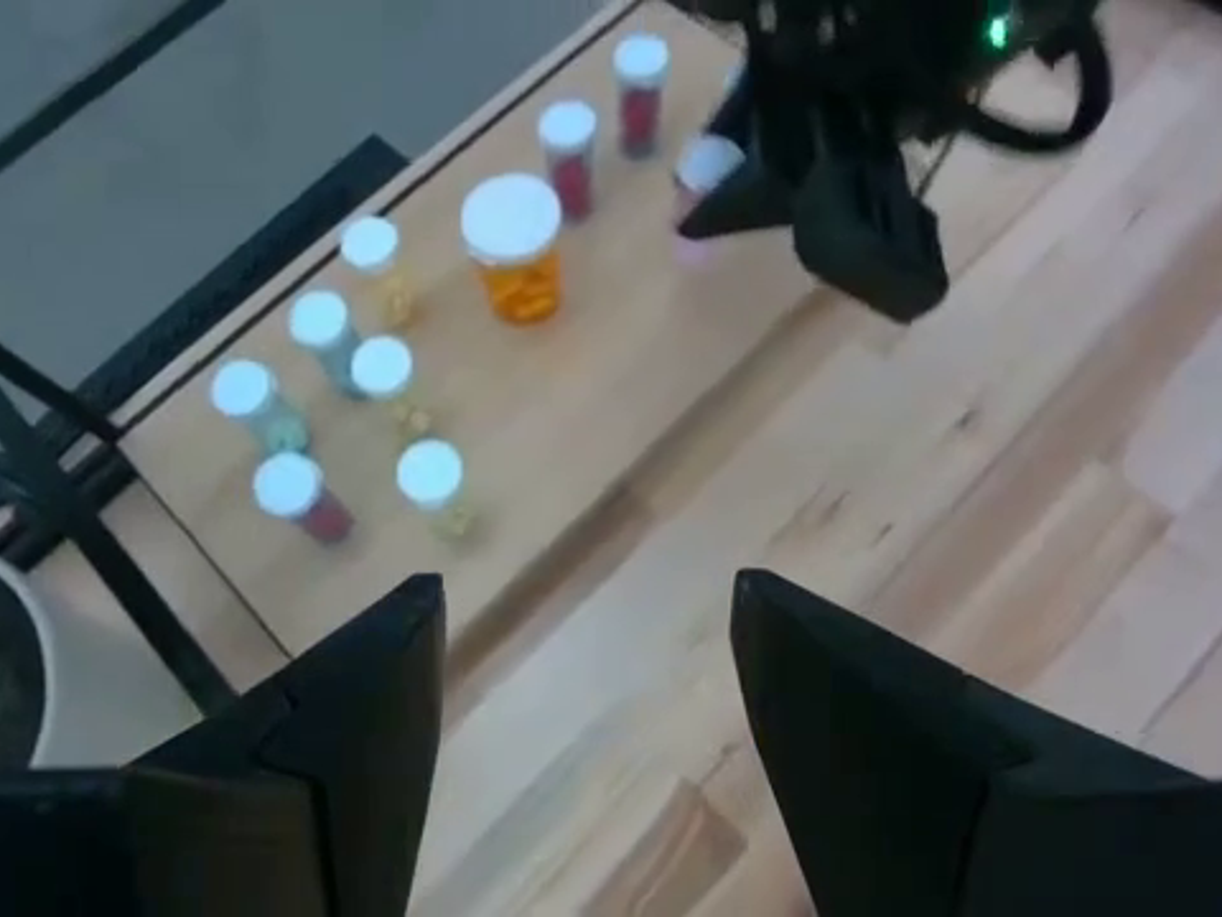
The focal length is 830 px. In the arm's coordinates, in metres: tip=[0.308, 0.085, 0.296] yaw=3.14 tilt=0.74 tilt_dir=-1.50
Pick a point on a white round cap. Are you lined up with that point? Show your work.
White round cap: pixel (286, 475)
Where the gripper would land if lowered vertically: (580, 749)
Offset right in the image ≈ -0.117 m
Offset up in the image ≈ 0.102 m
Image right, in the arm's axes = (cos(yaw), sin(yaw)) = (cos(3.14), sin(3.14)) = (-1.000, 0.002)
Image up, in the arm's axes = (-sin(yaw), cos(yaw)) = (-0.002, -1.000)
Move = offset right × image right + offset up × image up = -0.117 × (-1.000, 0.002) + 0.102 × (-0.002, -1.000) = (0.117, -0.102) m
Target = tip + move = (0.308, 0.085) + (0.117, -0.102) = (0.425, -0.017) m
Distance to move = √(0.117² + (-0.102)²) = 0.155 m
Lined up (within 0.02 m)? 0.155 ≥ 0.02, so no
